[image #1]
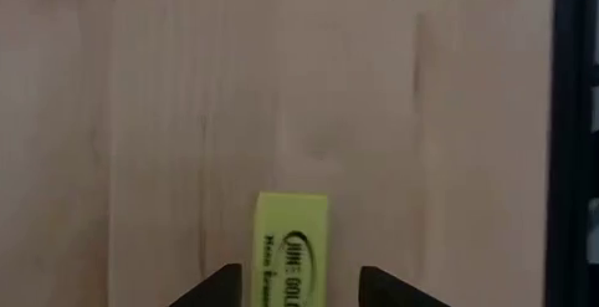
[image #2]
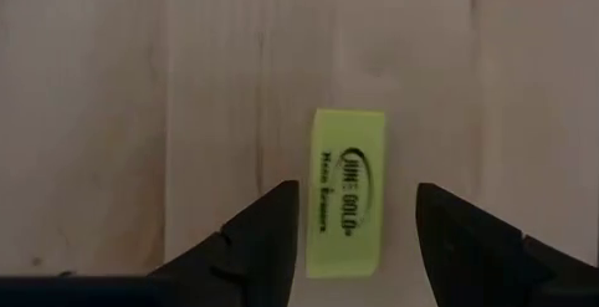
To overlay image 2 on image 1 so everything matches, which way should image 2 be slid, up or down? down
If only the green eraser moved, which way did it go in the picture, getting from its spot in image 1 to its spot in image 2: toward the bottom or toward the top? toward the top
